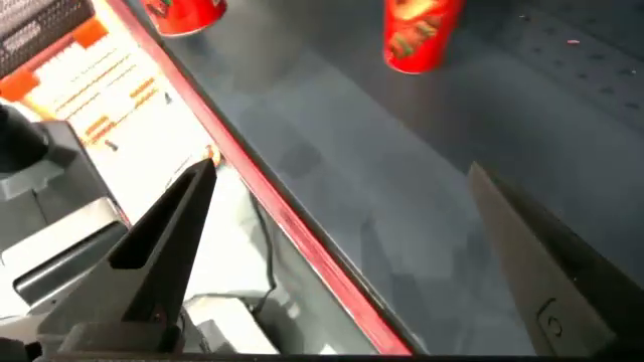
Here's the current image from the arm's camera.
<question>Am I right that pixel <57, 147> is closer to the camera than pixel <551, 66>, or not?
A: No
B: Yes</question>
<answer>A</answer>
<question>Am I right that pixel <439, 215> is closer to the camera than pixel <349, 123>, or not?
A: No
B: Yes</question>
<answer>B</answer>
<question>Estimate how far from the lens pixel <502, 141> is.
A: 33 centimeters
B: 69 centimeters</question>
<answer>A</answer>
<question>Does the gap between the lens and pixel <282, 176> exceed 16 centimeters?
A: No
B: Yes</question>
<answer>B</answer>
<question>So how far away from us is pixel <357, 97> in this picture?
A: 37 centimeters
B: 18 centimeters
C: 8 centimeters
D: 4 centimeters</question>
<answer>A</answer>
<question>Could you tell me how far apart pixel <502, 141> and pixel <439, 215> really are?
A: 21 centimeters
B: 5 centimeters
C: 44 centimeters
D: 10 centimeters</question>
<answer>D</answer>
